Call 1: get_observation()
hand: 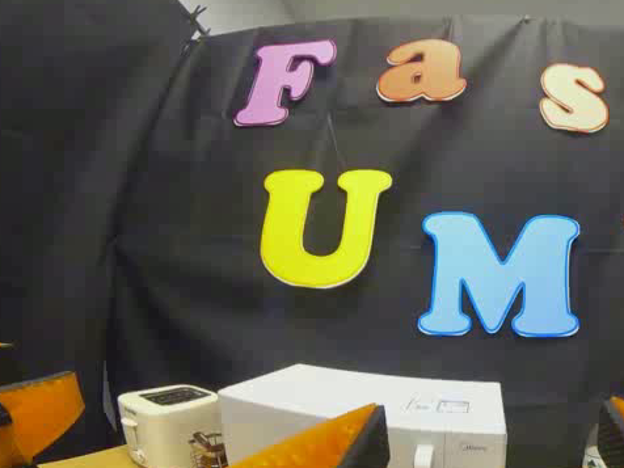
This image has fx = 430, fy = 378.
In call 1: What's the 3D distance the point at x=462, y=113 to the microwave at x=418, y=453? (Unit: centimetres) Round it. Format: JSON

{"value_cm": 85}

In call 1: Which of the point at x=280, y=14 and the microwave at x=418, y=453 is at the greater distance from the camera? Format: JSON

{"value": "point at x=280, y=14"}

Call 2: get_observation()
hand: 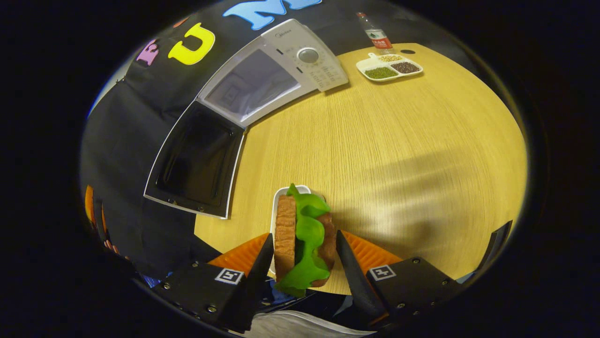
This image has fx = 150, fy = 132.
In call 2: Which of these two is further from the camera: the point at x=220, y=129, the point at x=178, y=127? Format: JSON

{"value": "point at x=220, y=129"}

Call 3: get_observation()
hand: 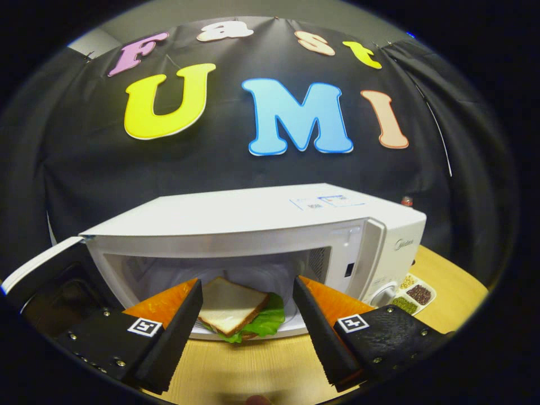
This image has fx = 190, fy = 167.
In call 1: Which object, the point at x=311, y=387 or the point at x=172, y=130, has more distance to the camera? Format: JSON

{"value": "point at x=172, y=130"}

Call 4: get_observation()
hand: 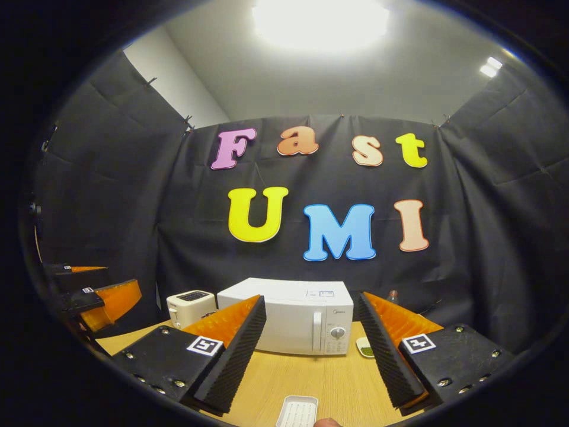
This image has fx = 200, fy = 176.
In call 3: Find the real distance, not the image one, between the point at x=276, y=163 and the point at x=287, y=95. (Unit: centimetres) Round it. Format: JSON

{"value_cm": 26}

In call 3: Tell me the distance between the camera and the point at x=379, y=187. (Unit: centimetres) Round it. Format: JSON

{"value_cm": 58}

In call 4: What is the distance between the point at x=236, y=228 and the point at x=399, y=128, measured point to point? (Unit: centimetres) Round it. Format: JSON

{"value_cm": 121}

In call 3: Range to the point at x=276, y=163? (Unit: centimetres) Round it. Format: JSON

{"value_cm": 51}

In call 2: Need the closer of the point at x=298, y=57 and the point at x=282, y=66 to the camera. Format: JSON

{"value": "point at x=298, y=57"}

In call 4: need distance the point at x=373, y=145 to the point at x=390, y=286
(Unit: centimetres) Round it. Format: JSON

{"value_cm": 89}

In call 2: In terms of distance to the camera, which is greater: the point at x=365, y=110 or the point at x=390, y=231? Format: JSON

{"value": "point at x=365, y=110"}

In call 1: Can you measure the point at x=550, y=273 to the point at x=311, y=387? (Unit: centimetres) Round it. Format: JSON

{"value_cm": 56}

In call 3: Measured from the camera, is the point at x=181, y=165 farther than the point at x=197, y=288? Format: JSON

{"value": true}

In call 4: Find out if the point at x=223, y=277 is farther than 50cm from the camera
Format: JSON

{"value": true}

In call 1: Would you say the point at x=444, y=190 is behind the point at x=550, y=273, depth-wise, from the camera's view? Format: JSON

{"value": true}

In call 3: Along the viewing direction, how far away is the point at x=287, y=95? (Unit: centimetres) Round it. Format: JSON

{"value_cm": 48}

